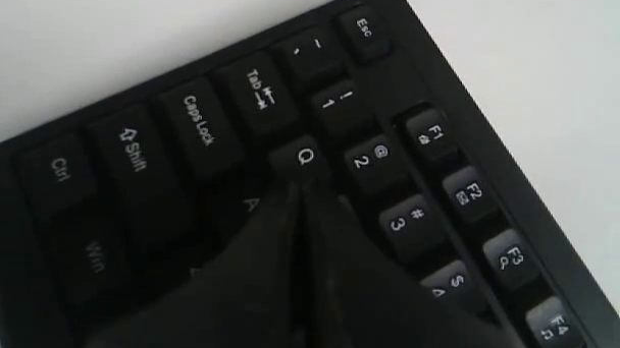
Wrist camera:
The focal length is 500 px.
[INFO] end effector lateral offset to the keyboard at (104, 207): left 5 cm
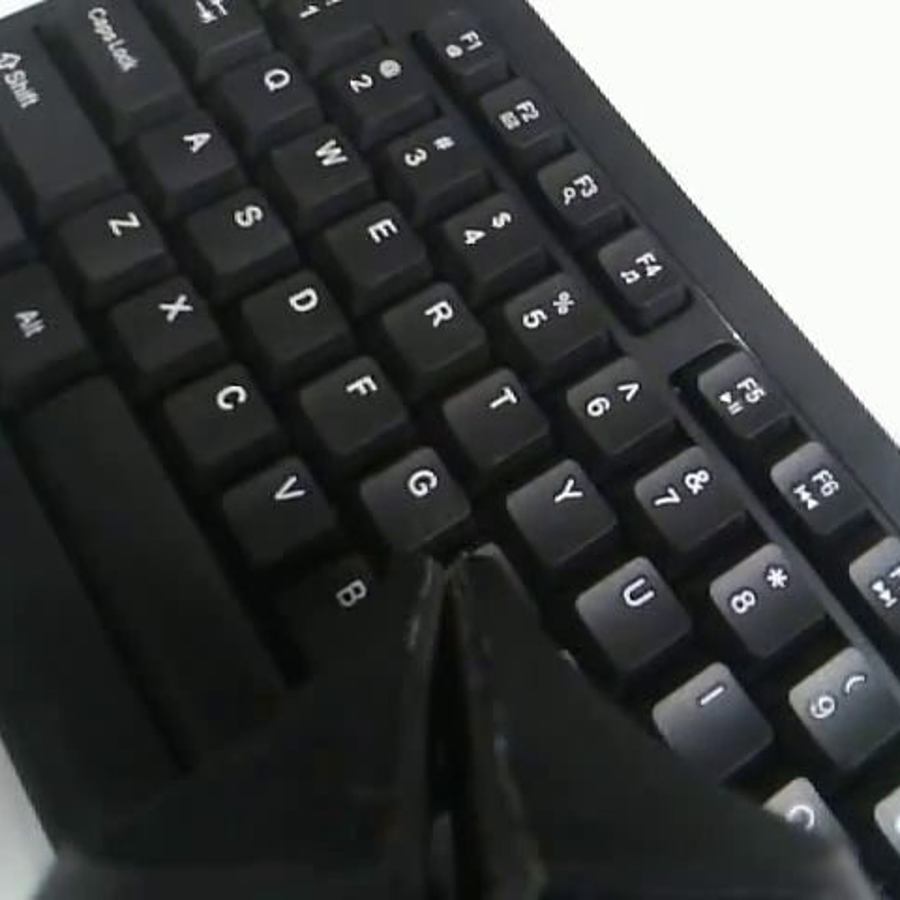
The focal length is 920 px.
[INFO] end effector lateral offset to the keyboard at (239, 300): left 3 cm
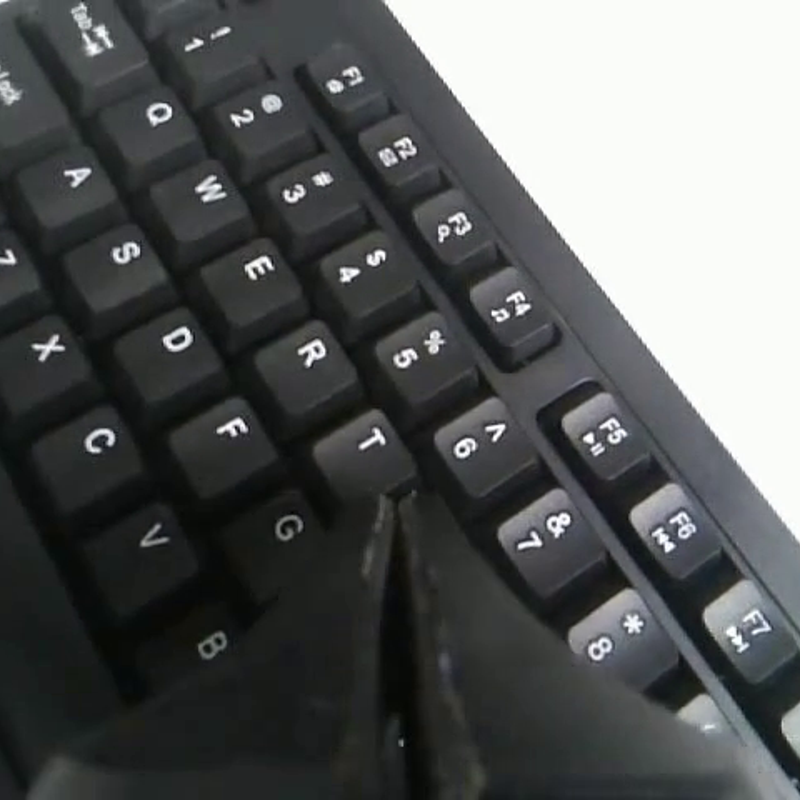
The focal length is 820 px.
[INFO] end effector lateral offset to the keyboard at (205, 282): left 3 cm
